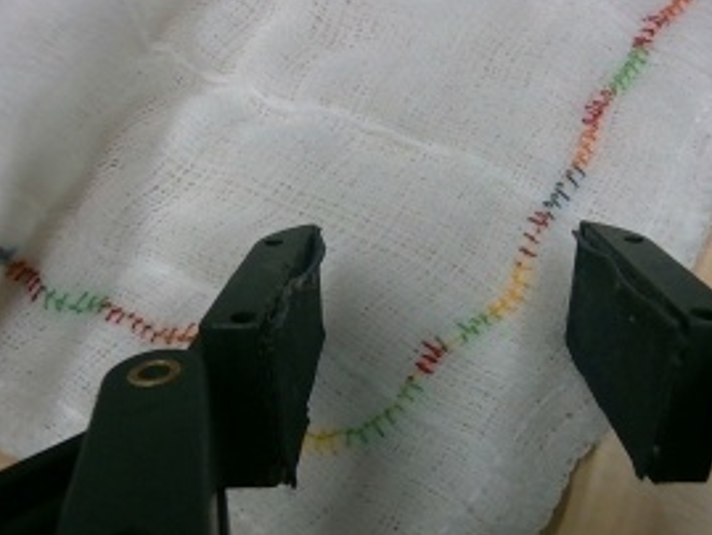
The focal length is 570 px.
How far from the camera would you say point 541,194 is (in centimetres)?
11.6

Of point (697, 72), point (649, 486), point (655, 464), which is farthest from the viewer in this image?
point (697, 72)

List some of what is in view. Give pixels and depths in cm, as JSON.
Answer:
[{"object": "cloth", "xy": [379, 139], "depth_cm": 12.7}]

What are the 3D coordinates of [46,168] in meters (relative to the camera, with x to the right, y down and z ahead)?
(-0.067, -0.022, 0.132)

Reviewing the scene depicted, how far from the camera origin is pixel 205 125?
13.6cm

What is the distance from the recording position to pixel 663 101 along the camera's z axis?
0.121 meters

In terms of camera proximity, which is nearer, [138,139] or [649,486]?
[649,486]

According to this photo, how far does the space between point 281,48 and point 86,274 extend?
0.068 m

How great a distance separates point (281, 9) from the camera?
0.142 metres

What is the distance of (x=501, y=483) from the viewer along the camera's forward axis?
0.317 feet

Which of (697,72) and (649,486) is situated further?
(697,72)

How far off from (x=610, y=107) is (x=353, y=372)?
8.0cm

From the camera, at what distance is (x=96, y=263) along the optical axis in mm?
129

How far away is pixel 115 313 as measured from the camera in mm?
121

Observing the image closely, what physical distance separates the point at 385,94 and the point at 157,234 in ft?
0.192

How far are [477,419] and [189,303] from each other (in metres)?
0.058

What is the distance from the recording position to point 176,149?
134 millimetres

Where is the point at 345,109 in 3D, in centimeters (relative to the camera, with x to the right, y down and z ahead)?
(-0.2, -3.6, 13.1)
